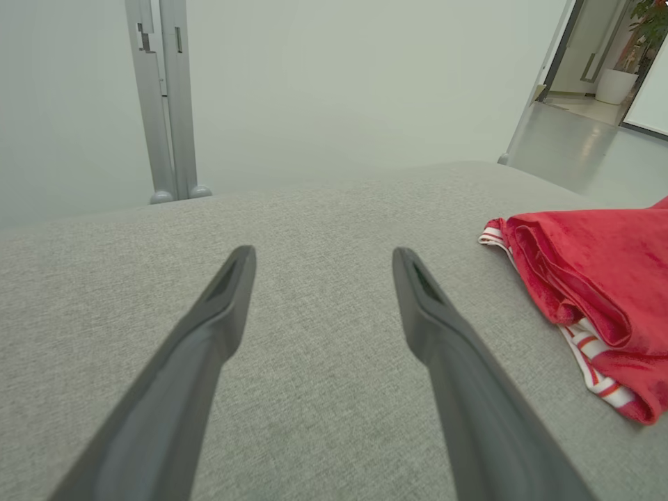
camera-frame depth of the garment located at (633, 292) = 24 cm
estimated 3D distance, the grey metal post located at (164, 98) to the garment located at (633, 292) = 61 cm
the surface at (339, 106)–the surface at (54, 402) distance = 67 cm
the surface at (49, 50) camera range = 40 cm
